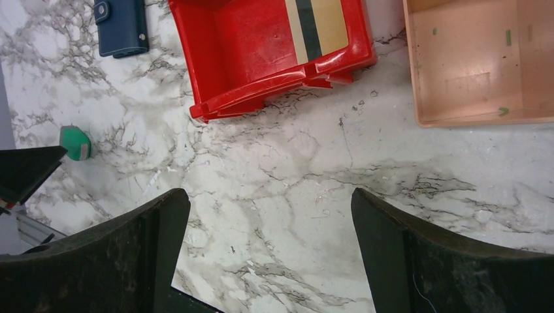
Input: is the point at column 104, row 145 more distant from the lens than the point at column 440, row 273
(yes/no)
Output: yes
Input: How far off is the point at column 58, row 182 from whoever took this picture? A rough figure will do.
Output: approx. 53 centimeters
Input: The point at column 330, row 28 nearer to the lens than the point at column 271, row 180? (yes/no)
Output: yes
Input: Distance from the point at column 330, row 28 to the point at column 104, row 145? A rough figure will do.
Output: approx. 38 centimeters
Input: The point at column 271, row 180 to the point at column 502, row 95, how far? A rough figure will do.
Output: approx. 20 centimeters
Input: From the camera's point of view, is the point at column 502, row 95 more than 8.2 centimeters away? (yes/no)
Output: yes
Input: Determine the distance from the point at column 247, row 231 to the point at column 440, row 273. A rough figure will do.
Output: approx. 27 centimeters
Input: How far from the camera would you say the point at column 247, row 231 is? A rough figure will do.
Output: approx. 32 centimeters
